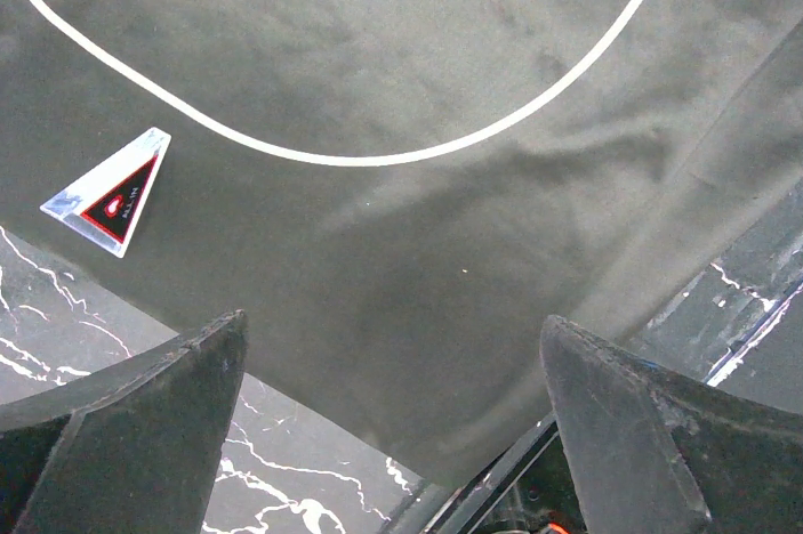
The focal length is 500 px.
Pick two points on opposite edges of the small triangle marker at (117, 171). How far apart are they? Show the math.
Actual size ≈ 5.3 cm
Edge pixels: (80, 234), (138, 137)
Apparent size = sqrt((138 - 80)^2 + (234 - 137)^2) = 113 px
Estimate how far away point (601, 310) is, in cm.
26.0
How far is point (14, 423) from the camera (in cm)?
6.7
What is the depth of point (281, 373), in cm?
27.7
